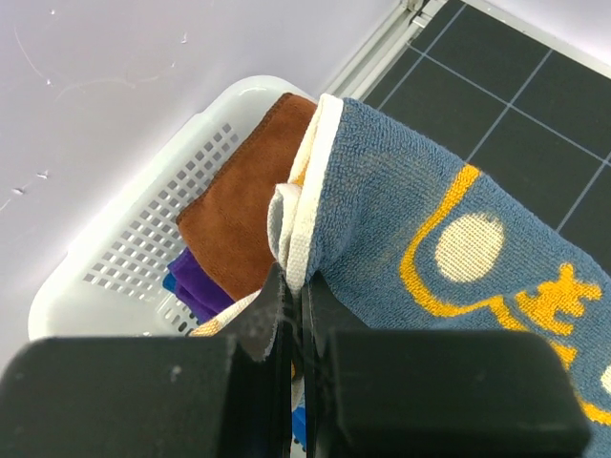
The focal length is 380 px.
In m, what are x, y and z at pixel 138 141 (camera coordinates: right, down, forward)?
(-0.116, -0.062, 0.259)

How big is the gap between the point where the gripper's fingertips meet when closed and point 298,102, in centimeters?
15.8

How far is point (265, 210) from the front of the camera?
27.4cm

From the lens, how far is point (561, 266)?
14.7 cm

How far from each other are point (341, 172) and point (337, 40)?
1.016ft

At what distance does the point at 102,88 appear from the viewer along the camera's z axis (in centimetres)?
21.2

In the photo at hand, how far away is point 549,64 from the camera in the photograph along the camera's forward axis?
15.31 inches

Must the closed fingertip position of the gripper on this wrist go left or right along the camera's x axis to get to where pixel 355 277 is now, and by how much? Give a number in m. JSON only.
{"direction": "right", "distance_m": 0.023}

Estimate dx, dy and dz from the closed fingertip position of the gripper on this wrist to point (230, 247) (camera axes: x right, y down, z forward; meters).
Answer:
(-0.052, -0.006, 0.124)

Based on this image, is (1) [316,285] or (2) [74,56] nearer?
(1) [316,285]

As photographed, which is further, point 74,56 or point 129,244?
point 129,244

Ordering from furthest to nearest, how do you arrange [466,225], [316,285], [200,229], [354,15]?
[354,15], [200,229], [466,225], [316,285]

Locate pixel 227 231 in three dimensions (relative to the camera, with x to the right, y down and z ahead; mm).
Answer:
(-58, 0, 275)

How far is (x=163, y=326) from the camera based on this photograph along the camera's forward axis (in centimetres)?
35.1

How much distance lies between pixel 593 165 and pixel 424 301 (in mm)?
325

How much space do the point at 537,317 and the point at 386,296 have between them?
61mm

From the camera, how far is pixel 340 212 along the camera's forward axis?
0.130m

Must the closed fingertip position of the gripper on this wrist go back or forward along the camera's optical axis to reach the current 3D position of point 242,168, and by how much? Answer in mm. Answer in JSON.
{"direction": "forward", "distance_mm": 128}

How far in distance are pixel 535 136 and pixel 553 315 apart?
288mm

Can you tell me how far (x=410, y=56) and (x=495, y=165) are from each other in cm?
15.0

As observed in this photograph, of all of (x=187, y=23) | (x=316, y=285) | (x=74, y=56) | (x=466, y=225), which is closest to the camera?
(x=316, y=285)

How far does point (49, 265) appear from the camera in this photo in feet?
0.868

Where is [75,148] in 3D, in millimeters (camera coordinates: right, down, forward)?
(-139, -50, 223)

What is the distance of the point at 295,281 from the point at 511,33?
16.83 inches

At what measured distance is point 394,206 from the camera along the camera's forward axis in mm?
142

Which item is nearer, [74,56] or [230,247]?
[74,56]

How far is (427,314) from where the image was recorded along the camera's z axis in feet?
0.489
